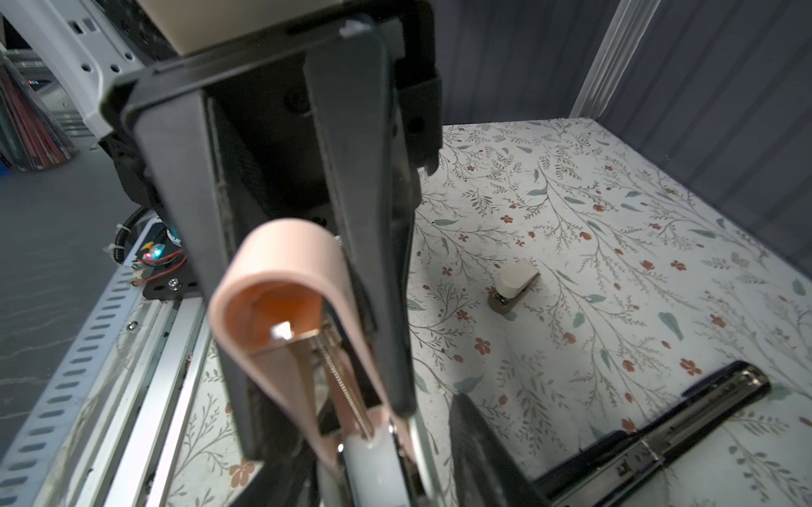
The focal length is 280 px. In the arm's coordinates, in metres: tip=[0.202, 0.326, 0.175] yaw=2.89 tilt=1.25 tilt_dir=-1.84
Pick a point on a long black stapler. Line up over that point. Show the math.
Long black stapler: pixel (659, 432)
Spot straight below the gripper: (387, 409)
Error right in the image ~ 0.215 m
Error up in the image ~ 0.025 m (as if seen from straight overhead; perspective puts the point's pixel below the landing spot)
Image right, in the arm's axes = (cos(yaw), sin(yaw)) = (cos(2.89), sin(2.89)) = (-0.969, 0.249)
Image up, in the arm's axes = (-sin(yaw), cos(yaw)) = (-0.249, -0.969)
Move = error right * image right + error up * image up = 0.215 * (-0.969, 0.249) + 0.025 * (-0.249, -0.969) = (-0.215, 0.029) m
New position = tip + move = (0.202, 0.326) + (-0.215, 0.029) = (-0.013, 0.355) m
Distance to move = sqrt((-0.215)**2 + 0.029**2) = 0.217 m
Lined up before the move (within 0.02 m)? 0.217 >= 0.02, so no
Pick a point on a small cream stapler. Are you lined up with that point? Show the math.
Small cream stapler: pixel (514, 281)
Spot straight below the gripper: (387, 409)
Error right in the image ~ 0.137 m
Error up in the image ~ 0.151 m
Image right, in the arm's axes = (cos(yaw), sin(yaw)) = (cos(2.89), sin(2.89)) = (-0.969, 0.249)
Image up, in the arm's axes = (-sin(yaw), cos(yaw)) = (-0.249, -0.969)
Move = error right * image right + error up * image up = 0.137 * (-0.969, 0.249) + 0.151 * (-0.249, -0.969) = (-0.170, -0.112) m
New position = tip + move = (0.202, 0.326) + (-0.170, -0.112) = (0.032, 0.214) m
Distance to move = sqrt((-0.170)**2 + (-0.112)**2) = 0.204 m
Lined up (within 0.02 m)? 0.204 >= 0.02, so no
